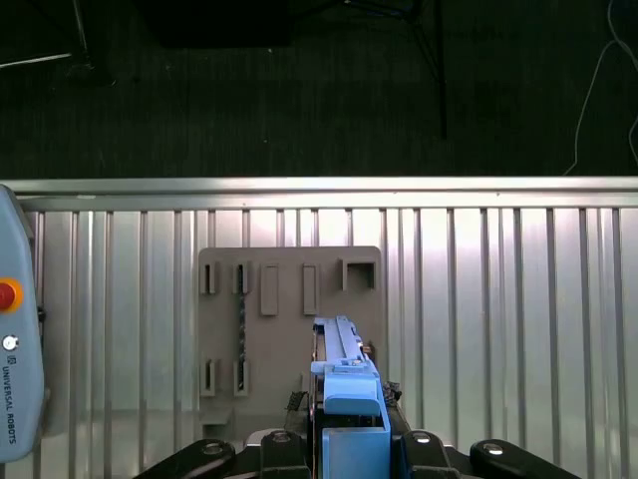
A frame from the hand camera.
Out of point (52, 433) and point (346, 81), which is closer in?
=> point (52, 433)
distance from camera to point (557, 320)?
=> about 45.6 cm
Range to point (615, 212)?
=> about 46.3 cm
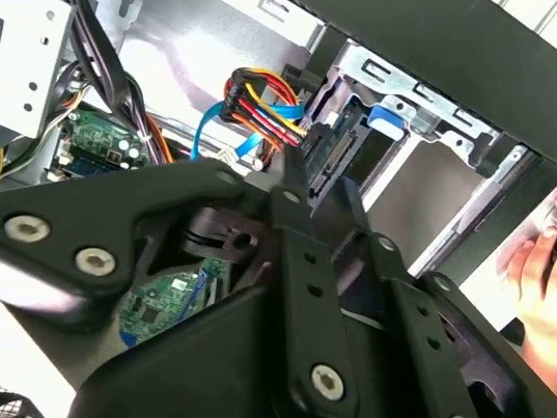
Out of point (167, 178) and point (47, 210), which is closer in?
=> point (47, 210)
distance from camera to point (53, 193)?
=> about 7.6 cm
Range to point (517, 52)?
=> about 15.7 cm
